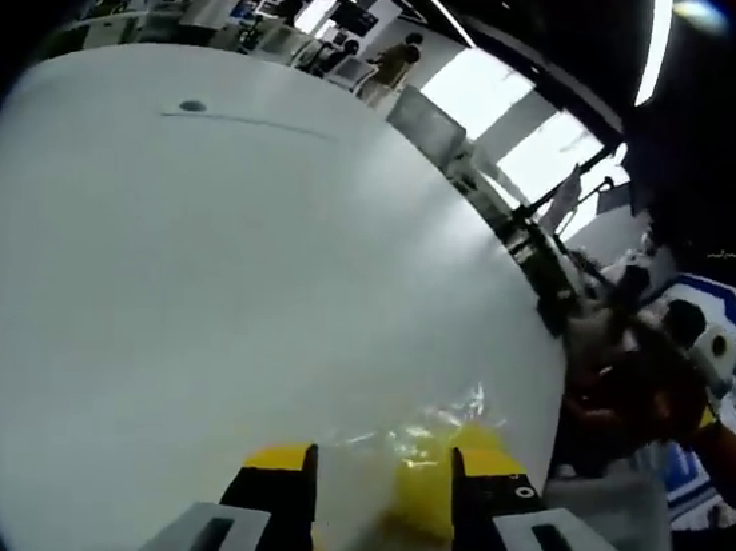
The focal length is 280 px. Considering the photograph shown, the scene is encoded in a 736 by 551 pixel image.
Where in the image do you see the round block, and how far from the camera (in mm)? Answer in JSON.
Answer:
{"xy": [412, 494], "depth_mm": 133}

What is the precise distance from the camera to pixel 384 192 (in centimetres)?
39.6

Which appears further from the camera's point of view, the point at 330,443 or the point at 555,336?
the point at 555,336

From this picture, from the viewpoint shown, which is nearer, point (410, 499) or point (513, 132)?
point (410, 499)

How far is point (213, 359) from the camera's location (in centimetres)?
12.4

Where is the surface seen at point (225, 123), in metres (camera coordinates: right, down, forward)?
(-0.174, -0.191, 0.277)

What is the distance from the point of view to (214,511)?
47 mm

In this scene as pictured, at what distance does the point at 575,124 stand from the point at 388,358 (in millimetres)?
5251

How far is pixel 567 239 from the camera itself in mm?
3438

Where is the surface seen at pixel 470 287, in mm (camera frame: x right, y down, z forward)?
(141, 14, 373)

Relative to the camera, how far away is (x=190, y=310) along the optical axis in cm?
13.3

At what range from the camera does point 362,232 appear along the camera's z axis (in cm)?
28.9

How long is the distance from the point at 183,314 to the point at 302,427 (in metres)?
0.09

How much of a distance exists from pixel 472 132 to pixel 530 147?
1.07 m

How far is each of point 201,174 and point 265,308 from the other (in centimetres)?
14.2

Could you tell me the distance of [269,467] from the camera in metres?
0.08

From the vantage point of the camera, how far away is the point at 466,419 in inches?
8.02

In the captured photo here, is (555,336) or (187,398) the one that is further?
(555,336)
